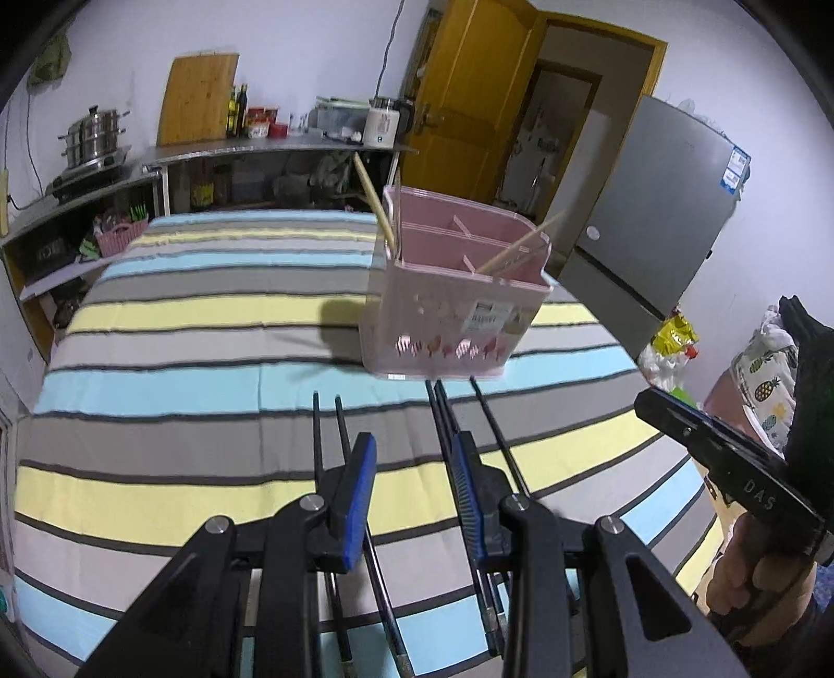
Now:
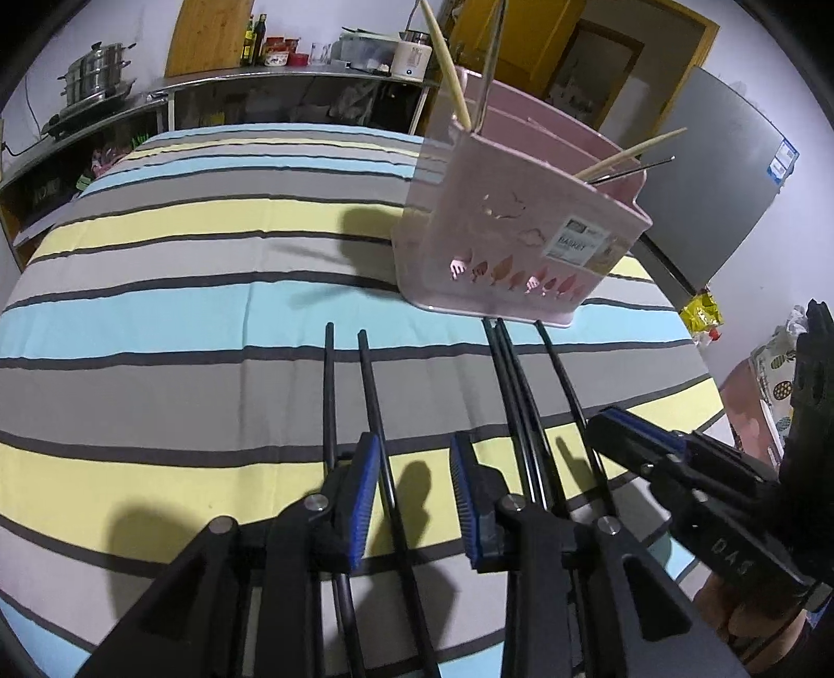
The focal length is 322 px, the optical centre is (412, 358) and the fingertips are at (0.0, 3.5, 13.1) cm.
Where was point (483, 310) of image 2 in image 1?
[427, 373]
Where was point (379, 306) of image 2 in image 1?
[349, 378]
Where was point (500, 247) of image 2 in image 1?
[430, 329]
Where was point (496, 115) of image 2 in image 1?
[417, 233]
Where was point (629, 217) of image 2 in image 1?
[526, 292]
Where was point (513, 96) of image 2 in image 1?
[439, 202]
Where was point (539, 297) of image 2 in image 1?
[470, 359]
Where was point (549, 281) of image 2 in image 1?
[473, 347]
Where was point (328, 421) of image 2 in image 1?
[317, 456]
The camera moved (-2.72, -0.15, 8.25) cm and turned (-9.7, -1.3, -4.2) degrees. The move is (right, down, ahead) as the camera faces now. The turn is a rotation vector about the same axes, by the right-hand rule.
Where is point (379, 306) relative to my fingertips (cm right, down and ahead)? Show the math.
Same point in image 1: (349, 378)
Lens distortion: small
With the camera's turn undone = (349, 378) rotated by (9.7, 1.3, 4.2) degrees = (357, 319)
Disparity in x = 357 - 379 = -22 px
Pixels from centre = 357 - 412 = -55 px
Depth = (focal length · move right - pixels from centre · move ahead) / disparity = (322 · (-2.72) - (-55) · 8.25) / (-22) = (-875.84 - (-453.75)) / (-22) = -422.09 / (-22) = 19.2 cm
Right of the camera = (x - centre x) · depth / focal length = (379 - 412) · 19.2 / 322 = -2.0 cm
Down from the camera = (y - centre y) · depth / focal length = (306 - 358) · 19.2 / 322 = -3.1 cm
Offset = (right, down, depth) - fingertips = (-2.0, -3.1, 19.2) - (0.0, 3.5, 13.1) = (-2.0, -6.6, 6.1) cm
Would closing now pinch that exact spot? no
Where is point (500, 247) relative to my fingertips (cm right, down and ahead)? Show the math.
Same point in image 1: (430, 329)
Lens distortion: too large to triangulate
Depth by eye ≈ 17.0 cm
Right of the camera ≈ 5.0 cm
Down from the camera ≈ -6.3 cm
Offset = (right, down, depth) - fingertips = (5.0, -6.3, 17.0) - (0.0, 3.5, 13.1) = (5.0, -9.8, 3.9) cm
Would closing now pinch that exact spot? no
